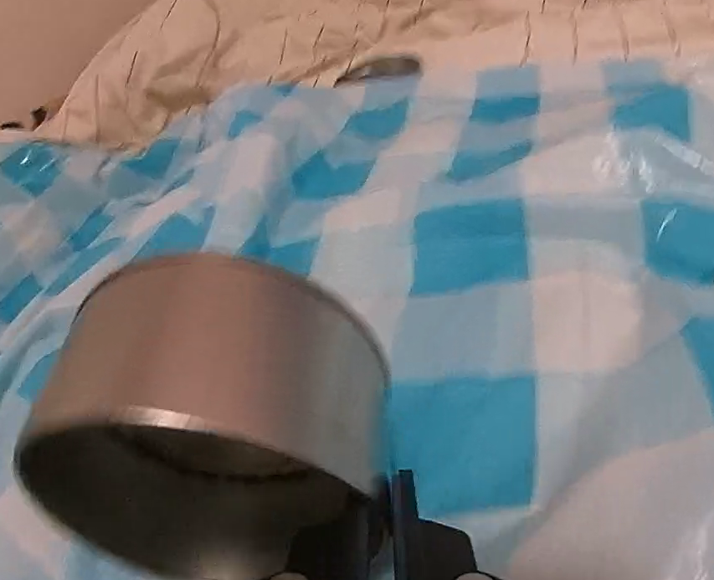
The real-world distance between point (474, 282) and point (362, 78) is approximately 39.5 cm.
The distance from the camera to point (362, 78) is 54.0 cm.
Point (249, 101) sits 38.8 cm from the camera.
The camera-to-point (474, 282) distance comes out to 22.3 cm.
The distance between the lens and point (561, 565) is 9.8 cm.
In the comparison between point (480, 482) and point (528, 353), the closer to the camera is point (480, 482).
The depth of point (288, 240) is 29.9 cm.
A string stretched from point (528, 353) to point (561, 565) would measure 9.0 cm.
